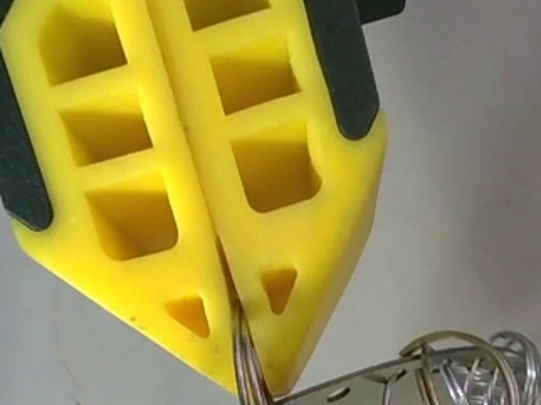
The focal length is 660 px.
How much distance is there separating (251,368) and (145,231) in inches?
1.00

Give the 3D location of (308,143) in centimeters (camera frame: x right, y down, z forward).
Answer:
(0.5, -0.8, 8.8)

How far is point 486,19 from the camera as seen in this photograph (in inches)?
16.95

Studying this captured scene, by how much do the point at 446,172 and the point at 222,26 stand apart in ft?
0.93

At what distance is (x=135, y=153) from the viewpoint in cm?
8.5

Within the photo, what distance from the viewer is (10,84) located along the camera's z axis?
0.09m

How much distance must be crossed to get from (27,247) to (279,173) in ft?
0.11

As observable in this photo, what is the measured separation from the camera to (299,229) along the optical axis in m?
0.09

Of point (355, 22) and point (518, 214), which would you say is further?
point (518, 214)

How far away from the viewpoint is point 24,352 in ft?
0.91

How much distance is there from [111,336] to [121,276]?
0.21 m

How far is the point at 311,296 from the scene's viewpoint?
87 mm

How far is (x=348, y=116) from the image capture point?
8.6 centimetres

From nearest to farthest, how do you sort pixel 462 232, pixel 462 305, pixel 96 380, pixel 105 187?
pixel 105 187, pixel 96 380, pixel 462 305, pixel 462 232

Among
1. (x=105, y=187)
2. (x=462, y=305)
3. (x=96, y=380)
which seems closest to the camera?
(x=105, y=187)

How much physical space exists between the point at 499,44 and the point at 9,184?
1.265 ft

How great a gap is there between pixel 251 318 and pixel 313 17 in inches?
1.55

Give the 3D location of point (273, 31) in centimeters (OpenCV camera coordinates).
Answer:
(0.0, -2.1, 8.6)

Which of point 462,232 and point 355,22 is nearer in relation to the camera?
point 355,22

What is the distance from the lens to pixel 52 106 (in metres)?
0.09

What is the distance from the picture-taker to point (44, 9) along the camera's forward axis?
87 mm

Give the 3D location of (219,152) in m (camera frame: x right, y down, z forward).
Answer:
(-0.007, -0.006, 0.086)
